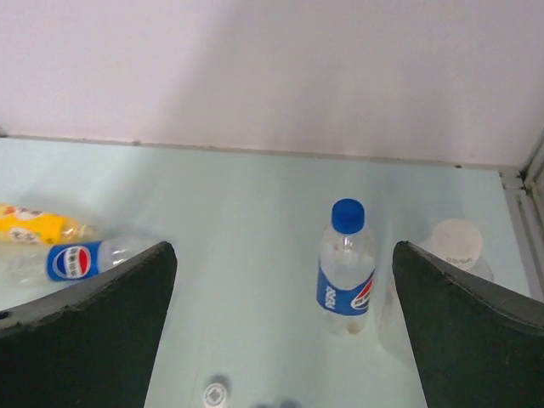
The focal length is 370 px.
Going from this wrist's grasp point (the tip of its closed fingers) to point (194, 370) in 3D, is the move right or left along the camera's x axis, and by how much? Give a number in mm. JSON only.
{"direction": "left", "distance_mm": 105}

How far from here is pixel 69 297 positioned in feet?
0.302

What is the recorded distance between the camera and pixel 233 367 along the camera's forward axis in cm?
47.4

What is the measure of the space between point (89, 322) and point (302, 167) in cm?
63.4

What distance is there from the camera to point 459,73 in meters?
0.560

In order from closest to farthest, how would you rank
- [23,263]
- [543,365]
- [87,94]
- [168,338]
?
[543,365] → [168,338] → [23,263] → [87,94]

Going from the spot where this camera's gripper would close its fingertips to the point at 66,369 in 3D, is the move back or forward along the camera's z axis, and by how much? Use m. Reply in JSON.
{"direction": "back", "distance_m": 0.071}

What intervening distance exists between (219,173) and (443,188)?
16.29 inches

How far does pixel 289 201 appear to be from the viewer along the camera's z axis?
65.2 centimetres

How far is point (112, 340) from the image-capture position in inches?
3.83

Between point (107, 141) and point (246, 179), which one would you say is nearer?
point (246, 179)

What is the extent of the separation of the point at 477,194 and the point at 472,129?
0.373ft

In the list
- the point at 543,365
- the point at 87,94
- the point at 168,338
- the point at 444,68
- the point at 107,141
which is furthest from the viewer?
the point at 107,141

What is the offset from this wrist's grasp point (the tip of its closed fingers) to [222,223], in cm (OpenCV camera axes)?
(-8.9, 1.6, 48.6)

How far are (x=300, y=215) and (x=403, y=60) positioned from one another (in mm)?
297

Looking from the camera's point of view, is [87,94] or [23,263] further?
[87,94]

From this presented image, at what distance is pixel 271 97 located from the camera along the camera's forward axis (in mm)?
665

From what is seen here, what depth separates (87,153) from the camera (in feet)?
2.656

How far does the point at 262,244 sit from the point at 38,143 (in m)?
0.618

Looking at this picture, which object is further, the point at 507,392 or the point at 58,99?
the point at 58,99

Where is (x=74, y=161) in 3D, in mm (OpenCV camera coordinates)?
(-422, -90, 793)

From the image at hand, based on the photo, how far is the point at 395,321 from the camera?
446mm

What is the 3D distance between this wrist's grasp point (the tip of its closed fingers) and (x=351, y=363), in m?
0.374

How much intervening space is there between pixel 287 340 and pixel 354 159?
0.373 metres

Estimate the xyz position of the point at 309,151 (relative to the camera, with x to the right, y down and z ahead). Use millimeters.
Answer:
(76, -105, 736)

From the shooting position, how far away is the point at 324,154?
0.729 meters

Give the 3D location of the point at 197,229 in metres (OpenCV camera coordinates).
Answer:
(-0.127, 0.043, 0.633)
